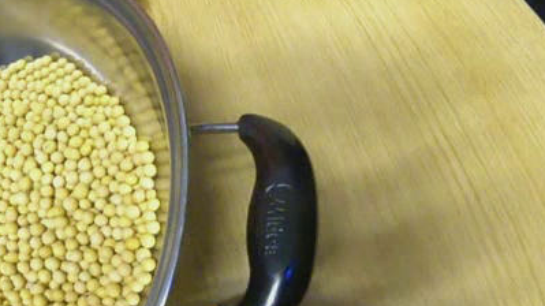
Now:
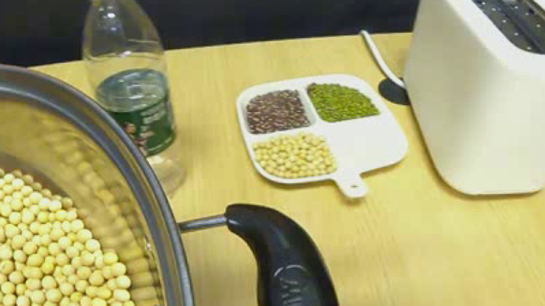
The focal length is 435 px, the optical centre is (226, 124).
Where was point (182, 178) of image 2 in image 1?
out of view
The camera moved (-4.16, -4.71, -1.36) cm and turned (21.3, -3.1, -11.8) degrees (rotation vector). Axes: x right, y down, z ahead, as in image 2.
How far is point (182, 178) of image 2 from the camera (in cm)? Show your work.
Match in image 1: out of view, so can't triangulate
Estimated depth ≈ 31.6 cm
